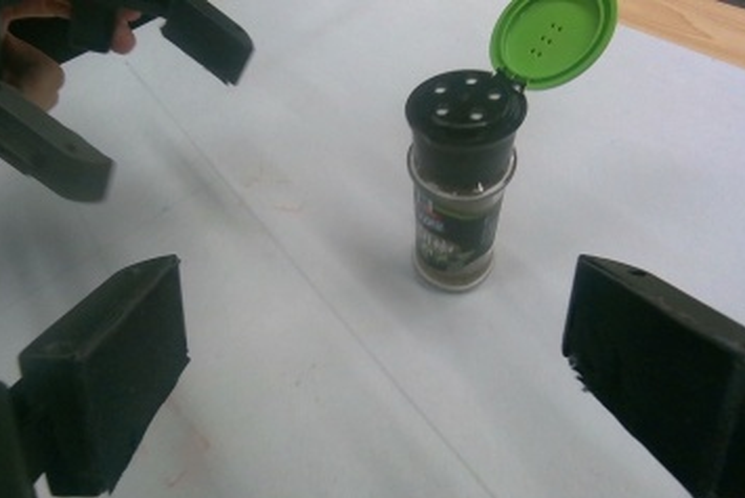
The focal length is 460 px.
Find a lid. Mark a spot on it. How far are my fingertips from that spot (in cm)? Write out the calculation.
Where the fingertips would meet: at (369, 278), depth ≈ 11.2 cm
Lid: at (550, 36), depth ≈ 15.7 cm
Ahead = object depth - fingertip depth = 15.7 - 11.2 = 4.5 cm
Right of the fingertips ≈ 6.7 cm
Down from the fingertips ≈ -8.1 cm
Straight-line distance = sqrt(ahead^2 + right^2 + down^2) = sqrt(4.5^2 + 6.7^2 + (-8.1)^2) = 11.4 cm
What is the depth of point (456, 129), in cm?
15.1
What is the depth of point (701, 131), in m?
0.264
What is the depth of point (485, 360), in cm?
21.2
